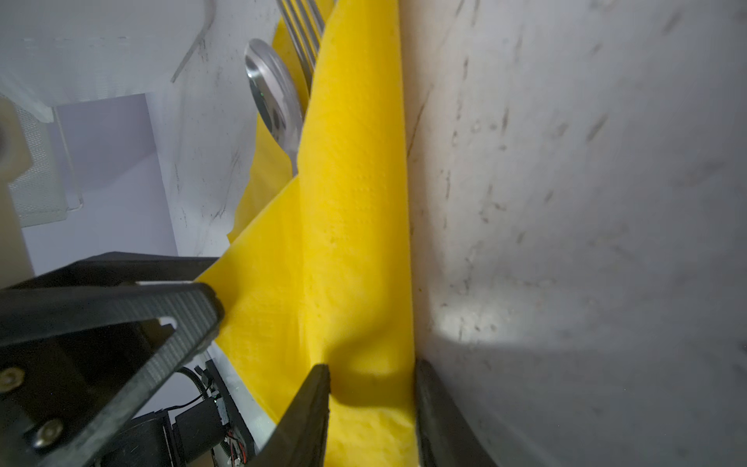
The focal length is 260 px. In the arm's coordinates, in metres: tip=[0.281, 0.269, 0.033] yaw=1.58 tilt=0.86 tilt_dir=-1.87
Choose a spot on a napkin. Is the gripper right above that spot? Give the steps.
Napkin: at (309, 278)
Spot straight below the gripper: (366, 376)
Gap right in the image ≈ -0.022 m
Gap up in the image ≈ 0.031 m
Image right, in the arm's axes = (cos(yaw), sin(yaw)) = (cos(1.58), sin(1.58)) = (-0.009, 1.000)
Image up, in the arm's axes = (-sin(yaw), cos(yaw)) = (-1.000, -0.009)
Move = gap right * image right + gap up * image up = -0.022 * (-0.009, 1.000) + 0.031 * (-1.000, -0.009) = (-0.031, -0.022) m
New position = tip + move = (0.281, 0.269) + (-0.031, -0.022) = (0.250, 0.247) m
Length of the move = sqrt((-0.031)^2 + (-0.022)^2) = 0.038 m
Lined up (within 0.02 m)? 0.038 >= 0.02, so no
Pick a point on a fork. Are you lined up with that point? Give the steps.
Fork: at (302, 36)
Spot straight below the gripper: (366, 376)
Gap right in the image ≈ -0.042 m
Gap up in the image ≈ 0.114 m
Image right, in the arm's axes = (cos(yaw), sin(yaw)) = (cos(1.58), sin(1.58)) = (-0.009, 1.000)
Image up, in the arm's axes = (-sin(yaw), cos(yaw)) = (-1.000, -0.009)
Move = gap right * image right + gap up * image up = -0.042 * (-0.009, 1.000) + 0.114 * (-1.000, -0.009) = (-0.114, -0.043) m
New position = tip + move = (0.281, 0.269) + (-0.114, -0.043) = (0.167, 0.226) m
Length of the move = sqrt((-0.114)^2 + (-0.043)^2) = 0.122 m
Lined up (within 0.02 m)? 0.122 >= 0.02, so no
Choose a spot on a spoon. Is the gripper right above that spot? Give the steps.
Spoon: at (270, 81)
Spot straight below the gripper: (366, 376)
Gap right in the image ≈ -0.058 m
Gap up in the image ≈ 0.101 m
Image right, in the arm's axes = (cos(yaw), sin(yaw)) = (cos(1.58), sin(1.58)) = (-0.009, 1.000)
Image up, in the arm's axes = (-sin(yaw), cos(yaw)) = (-1.000, -0.009)
Move = gap right * image right + gap up * image up = -0.058 * (-0.009, 1.000) + 0.101 * (-1.000, -0.009) = (-0.100, -0.059) m
New position = tip + move = (0.281, 0.269) + (-0.100, -0.059) = (0.181, 0.210) m
Length of the move = sqrt((-0.100)^2 + (-0.059)^2) = 0.116 m
Lined up (within 0.02 m)? 0.116 >= 0.02, so no
